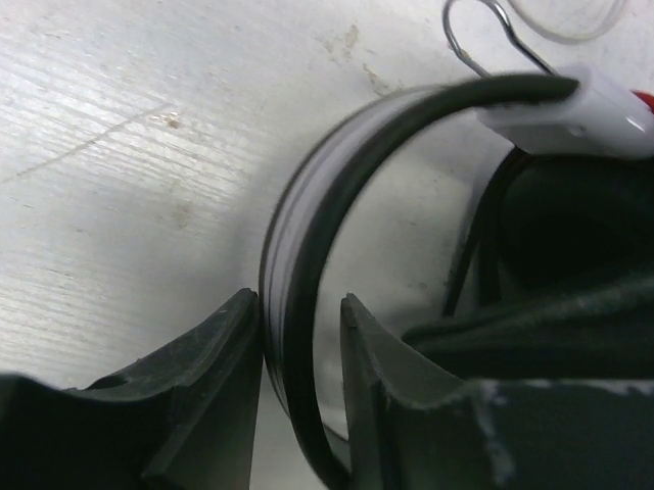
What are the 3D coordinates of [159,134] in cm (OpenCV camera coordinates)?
(-5.7, -3.8, 14.9)

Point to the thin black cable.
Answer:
(471,240)

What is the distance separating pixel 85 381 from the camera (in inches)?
5.77

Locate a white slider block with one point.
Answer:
(591, 113)

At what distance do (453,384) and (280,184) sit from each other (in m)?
0.111

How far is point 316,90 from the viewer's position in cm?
16.9

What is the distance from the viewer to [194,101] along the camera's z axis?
0.152 m

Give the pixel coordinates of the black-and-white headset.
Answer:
(293, 265)

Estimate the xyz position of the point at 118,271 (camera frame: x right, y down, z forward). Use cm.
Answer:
(-7.1, 0.9, 14.8)

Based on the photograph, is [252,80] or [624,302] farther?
[252,80]

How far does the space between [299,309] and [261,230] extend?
0.066m

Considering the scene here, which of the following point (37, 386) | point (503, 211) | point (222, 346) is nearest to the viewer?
point (37, 386)

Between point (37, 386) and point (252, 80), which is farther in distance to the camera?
point (252, 80)

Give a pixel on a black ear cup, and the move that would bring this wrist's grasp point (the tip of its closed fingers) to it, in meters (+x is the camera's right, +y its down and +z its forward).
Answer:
(600, 235), offset (0.101, -0.022, 0.001)

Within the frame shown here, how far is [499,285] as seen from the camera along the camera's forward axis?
7.61 inches

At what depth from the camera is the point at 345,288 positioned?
0.182 m

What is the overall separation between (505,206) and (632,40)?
0.442ft

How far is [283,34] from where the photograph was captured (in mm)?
162

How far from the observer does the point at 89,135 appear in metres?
0.140

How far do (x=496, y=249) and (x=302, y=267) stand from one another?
0.116m

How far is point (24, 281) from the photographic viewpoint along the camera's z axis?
0.137 metres
